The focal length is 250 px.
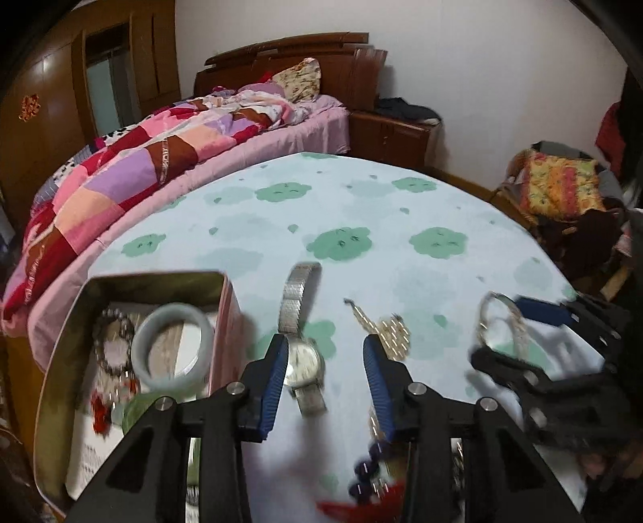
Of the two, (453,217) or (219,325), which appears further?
(453,217)

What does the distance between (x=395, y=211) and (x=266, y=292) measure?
18.0 centimetres

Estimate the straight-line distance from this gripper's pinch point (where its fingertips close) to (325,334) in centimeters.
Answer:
5.1

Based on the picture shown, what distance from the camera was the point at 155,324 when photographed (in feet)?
0.54

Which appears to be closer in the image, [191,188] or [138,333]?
[138,333]

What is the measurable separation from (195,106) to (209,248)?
137.7 cm

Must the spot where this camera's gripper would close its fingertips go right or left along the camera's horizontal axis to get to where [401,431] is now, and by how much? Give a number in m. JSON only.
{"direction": "right", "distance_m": 0.024}

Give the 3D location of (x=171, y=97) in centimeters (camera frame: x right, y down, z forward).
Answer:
(-200.7, -236.4, 213.2)

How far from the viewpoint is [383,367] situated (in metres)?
0.09

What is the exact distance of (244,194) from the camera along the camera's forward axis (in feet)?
0.99

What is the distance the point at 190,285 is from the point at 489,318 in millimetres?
251

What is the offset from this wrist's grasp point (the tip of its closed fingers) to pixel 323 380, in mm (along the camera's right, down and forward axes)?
(0, 35, 27)

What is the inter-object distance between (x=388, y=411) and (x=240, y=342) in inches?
5.09

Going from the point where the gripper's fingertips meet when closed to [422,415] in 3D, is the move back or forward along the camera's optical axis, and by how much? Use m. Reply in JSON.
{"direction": "back", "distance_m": 0.066}

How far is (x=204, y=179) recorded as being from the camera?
0.75 meters

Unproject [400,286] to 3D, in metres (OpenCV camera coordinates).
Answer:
(0.067, 0.008, 0.210)

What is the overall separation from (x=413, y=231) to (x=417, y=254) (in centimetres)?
3.5

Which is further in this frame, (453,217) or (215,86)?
(215,86)

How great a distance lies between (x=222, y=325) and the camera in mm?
135

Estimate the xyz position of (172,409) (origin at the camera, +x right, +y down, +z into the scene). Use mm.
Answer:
(-50, 43, 61)

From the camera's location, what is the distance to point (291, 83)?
1275 mm

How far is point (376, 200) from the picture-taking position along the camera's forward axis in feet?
0.97

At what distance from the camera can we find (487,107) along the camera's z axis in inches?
42.91

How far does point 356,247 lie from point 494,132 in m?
1.77

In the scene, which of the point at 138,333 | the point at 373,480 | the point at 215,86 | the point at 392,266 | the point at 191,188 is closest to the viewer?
the point at 373,480

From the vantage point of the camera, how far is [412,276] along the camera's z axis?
0.22 metres

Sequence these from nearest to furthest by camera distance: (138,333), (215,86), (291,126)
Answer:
(138,333)
(291,126)
(215,86)
